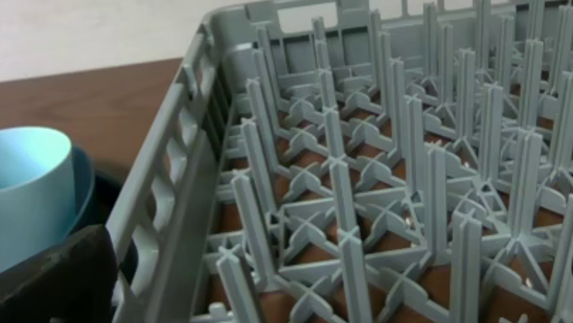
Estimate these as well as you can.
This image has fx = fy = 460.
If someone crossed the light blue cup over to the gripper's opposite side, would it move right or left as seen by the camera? right
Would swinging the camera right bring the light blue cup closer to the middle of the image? no
